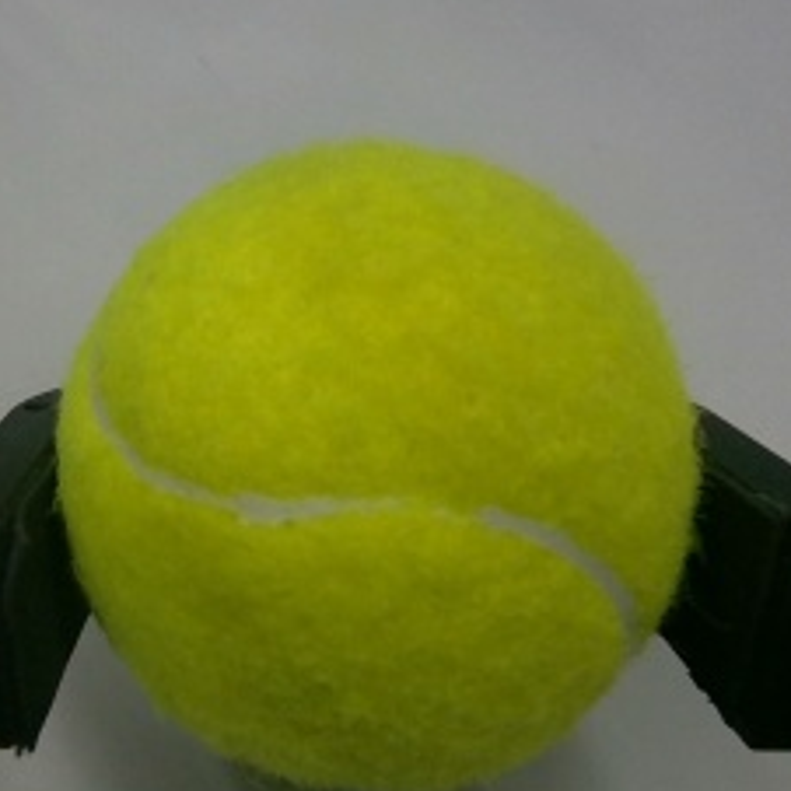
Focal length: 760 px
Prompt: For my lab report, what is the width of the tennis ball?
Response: Around 0.054m across.

